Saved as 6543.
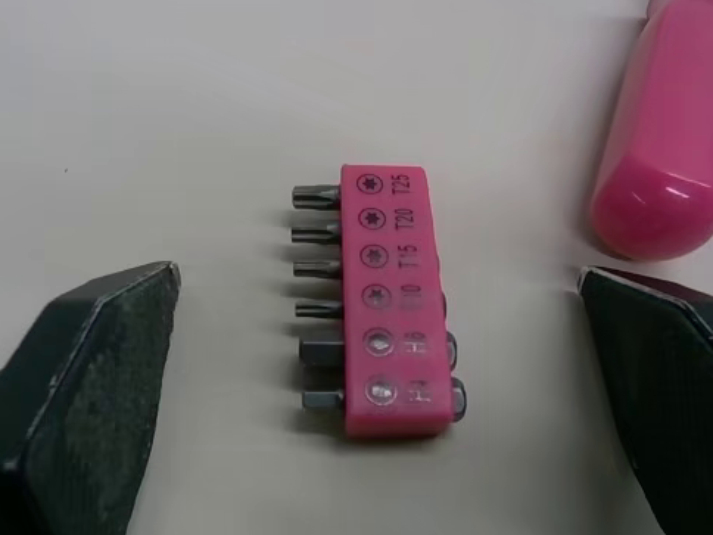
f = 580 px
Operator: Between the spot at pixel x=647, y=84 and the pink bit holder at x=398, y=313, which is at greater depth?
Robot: The spot at pixel x=647, y=84
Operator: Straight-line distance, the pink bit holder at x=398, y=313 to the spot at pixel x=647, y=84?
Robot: 6.7 centimetres
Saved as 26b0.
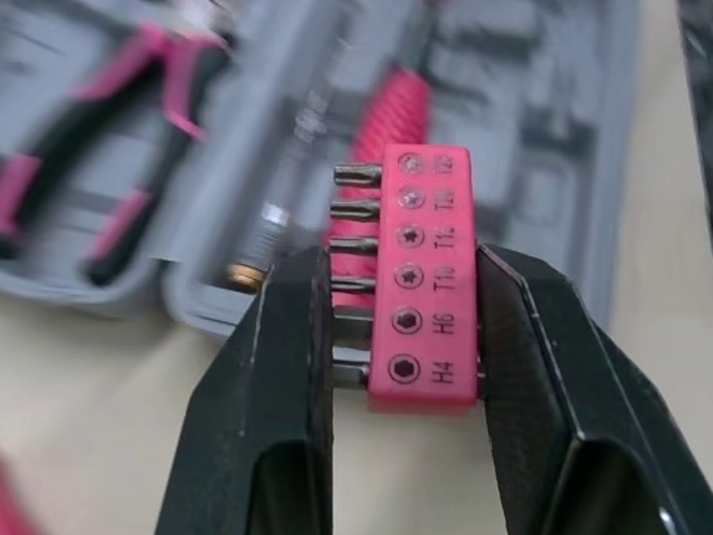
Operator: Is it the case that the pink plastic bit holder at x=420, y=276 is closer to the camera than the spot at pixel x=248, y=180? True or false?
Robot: True
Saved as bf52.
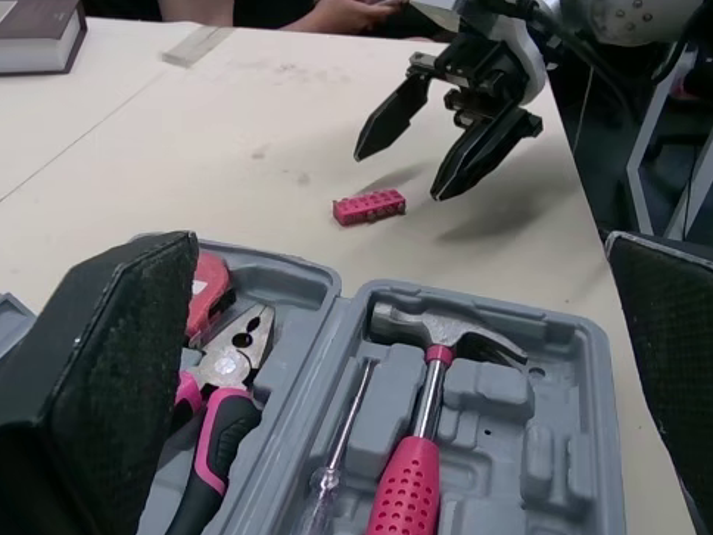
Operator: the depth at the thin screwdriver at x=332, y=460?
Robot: 20.9 centimetres
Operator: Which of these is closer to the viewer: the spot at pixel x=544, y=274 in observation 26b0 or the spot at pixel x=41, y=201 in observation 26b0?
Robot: The spot at pixel x=544, y=274 in observation 26b0
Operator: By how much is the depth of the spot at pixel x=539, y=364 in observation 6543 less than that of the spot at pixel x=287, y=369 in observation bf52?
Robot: 14.5 centimetres
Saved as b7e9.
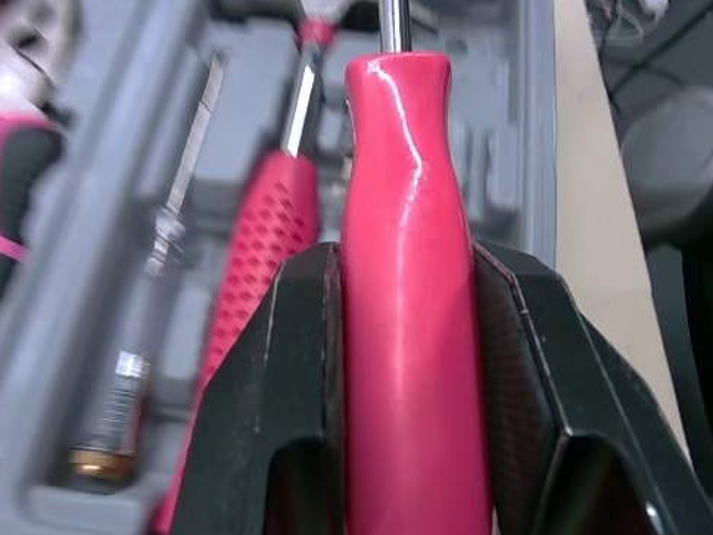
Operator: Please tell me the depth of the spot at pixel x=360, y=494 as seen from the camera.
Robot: 7.2 centimetres
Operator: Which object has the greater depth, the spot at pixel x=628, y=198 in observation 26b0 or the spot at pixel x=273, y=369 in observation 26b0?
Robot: The spot at pixel x=628, y=198 in observation 26b0
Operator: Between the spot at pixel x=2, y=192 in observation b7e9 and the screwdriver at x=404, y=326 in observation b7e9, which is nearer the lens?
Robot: The screwdriver at x=404, y=326 in observation b7e9
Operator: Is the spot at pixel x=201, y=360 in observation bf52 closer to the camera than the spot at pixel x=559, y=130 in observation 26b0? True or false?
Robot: False
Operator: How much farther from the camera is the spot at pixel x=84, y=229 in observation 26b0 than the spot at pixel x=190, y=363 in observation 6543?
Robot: 9.9 centimetres
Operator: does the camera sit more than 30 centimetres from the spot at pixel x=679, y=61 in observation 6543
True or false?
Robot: False
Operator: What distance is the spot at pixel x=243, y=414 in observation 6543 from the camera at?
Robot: 8.9 centimetres
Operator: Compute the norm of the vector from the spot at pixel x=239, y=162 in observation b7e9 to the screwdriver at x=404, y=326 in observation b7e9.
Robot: 9.8 centimetres
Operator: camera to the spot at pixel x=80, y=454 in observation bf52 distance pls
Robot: 5.9 centimetres
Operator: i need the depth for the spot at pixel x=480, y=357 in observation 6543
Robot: 9.5 centimetres
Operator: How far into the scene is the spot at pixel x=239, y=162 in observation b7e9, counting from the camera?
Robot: 16.0 centimetres
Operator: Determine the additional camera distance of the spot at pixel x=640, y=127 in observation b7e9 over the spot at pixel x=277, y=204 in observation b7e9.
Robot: 23.3 centimetres
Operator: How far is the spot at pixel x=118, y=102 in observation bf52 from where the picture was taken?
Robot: 55.4 centimetres
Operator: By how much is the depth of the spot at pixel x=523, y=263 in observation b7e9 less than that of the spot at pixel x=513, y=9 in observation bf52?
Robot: 22.2 centimetres
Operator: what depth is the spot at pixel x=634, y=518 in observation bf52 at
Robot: 21.2 centimetres
